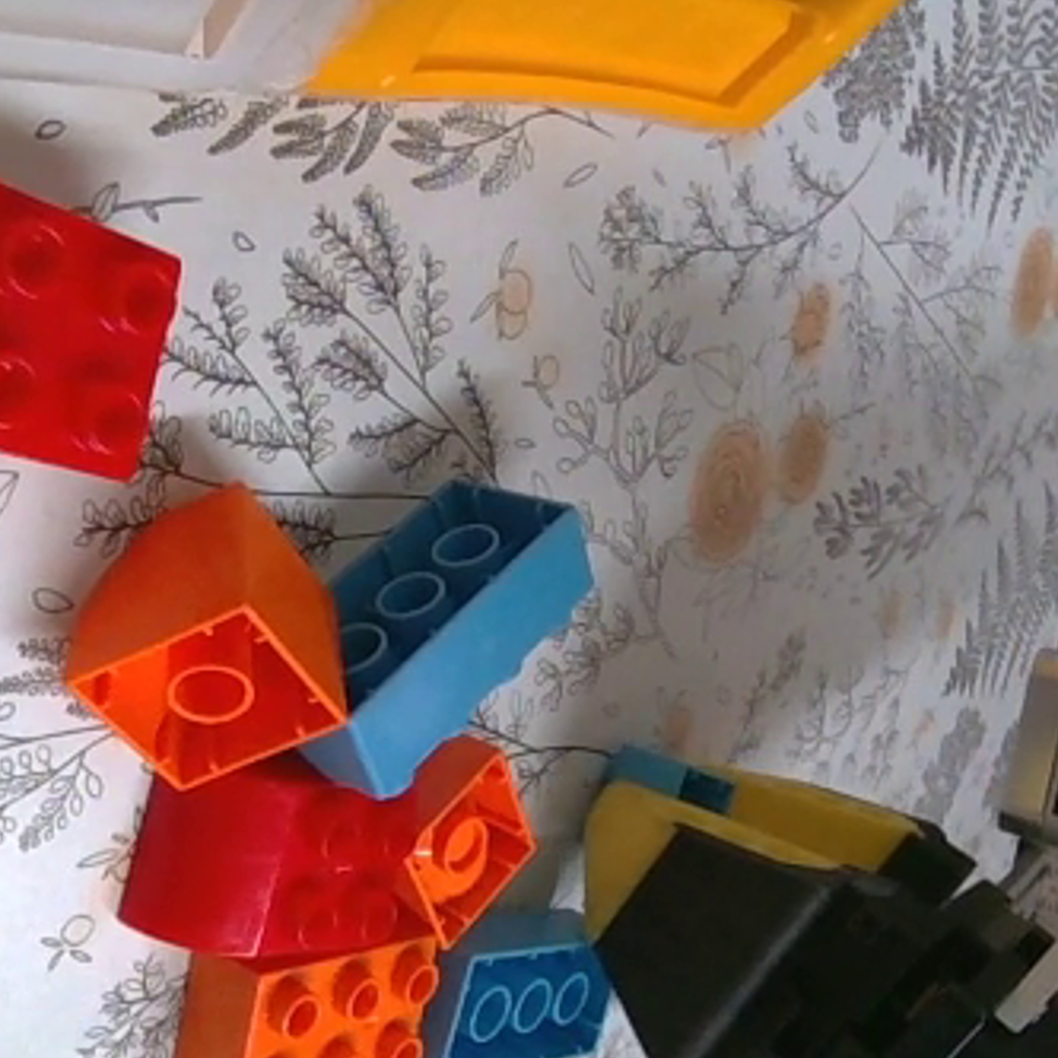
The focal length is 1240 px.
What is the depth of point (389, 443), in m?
0.233
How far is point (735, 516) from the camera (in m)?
0.340
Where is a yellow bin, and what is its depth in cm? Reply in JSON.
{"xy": [697, 11], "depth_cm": 19.8}
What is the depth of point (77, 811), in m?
0.202
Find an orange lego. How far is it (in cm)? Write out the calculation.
Pixel: (201, 652)
Edge pixels: (130, 547), (281, 748)
Apparent size = √((281 - 130)² + (748 - 547)²) = 251 px
Actual size ≈ 3.9 cm
Depth = focal length · actual size / apparent size = 1240 · 3.9 / 251 = 19.3 cm
